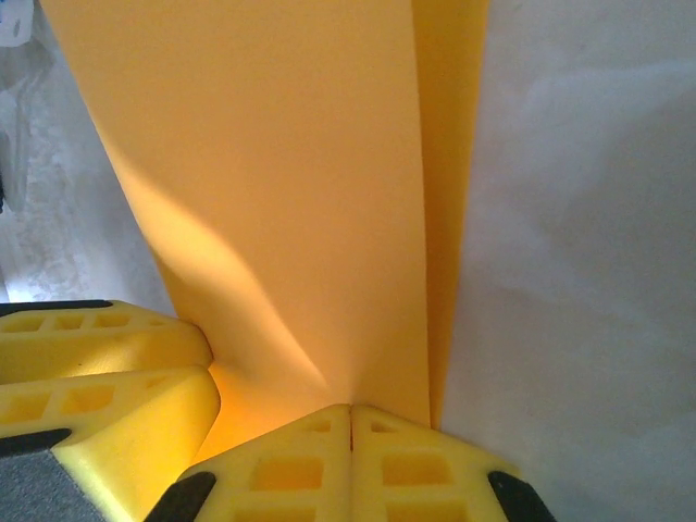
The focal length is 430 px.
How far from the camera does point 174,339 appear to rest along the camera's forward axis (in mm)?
129

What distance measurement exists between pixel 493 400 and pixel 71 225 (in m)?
0.237

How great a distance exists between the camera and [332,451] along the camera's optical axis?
0.070 meters

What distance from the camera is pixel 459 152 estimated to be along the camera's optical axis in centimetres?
6.0

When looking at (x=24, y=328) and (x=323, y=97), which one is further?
(x=24, y=328)

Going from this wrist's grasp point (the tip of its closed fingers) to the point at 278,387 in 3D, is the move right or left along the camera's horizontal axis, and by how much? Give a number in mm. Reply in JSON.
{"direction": "left", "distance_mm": 19}

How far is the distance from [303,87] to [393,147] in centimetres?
2.1

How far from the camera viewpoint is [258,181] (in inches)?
3.54

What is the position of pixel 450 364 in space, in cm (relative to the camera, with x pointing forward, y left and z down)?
(7.1, -1.7, 1.6)

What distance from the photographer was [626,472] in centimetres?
5.5

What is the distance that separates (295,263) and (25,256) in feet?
1.241

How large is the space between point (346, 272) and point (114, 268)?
15.0cm

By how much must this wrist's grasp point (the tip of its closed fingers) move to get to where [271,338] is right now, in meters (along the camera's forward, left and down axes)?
(0.012, 0.020, -0.017)

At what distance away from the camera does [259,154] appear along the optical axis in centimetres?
8.7

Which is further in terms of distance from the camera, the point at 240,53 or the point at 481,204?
the point at 240,53

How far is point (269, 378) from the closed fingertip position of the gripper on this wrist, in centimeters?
3.0

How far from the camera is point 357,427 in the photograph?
0.257 feet

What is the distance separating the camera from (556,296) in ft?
0.184

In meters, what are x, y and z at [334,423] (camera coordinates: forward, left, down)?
(0.080, 0.003, 0.030)

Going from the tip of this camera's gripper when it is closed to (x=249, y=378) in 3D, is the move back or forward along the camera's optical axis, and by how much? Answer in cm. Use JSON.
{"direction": "forward", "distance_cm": 2.8}

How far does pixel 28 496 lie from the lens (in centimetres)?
8.0

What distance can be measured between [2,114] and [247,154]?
30.0cm

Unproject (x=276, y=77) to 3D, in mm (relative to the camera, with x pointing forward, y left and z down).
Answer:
(78, 13, -34)

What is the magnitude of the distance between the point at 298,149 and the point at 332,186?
0.010 metres

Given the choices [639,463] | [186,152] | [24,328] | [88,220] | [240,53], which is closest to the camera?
[639,463]

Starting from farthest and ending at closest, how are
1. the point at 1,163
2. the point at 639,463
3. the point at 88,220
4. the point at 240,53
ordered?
the point at 1,163, the point at 88,220, the point at 240,53, the point at 639,463

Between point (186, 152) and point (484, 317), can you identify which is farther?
point (186, 152)
